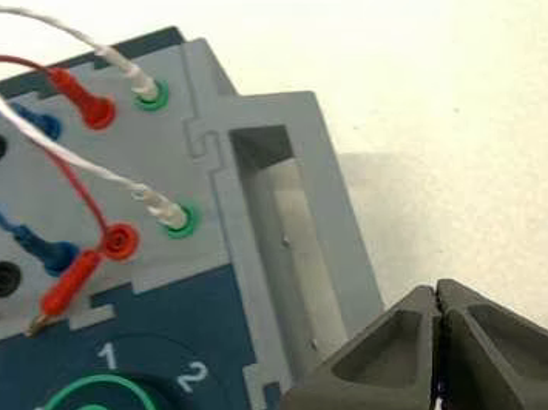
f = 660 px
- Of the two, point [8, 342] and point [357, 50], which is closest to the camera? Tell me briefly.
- Going with point [8, 342].
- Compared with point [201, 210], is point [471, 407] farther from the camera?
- No.
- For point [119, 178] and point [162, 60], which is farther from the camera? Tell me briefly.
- Farther: point [162, 60]
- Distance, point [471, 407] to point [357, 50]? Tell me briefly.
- Roughly 28 cm in a straight line.
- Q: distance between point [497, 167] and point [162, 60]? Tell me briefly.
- Looks like 17 cm.
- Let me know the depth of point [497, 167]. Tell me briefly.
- 32 cm.
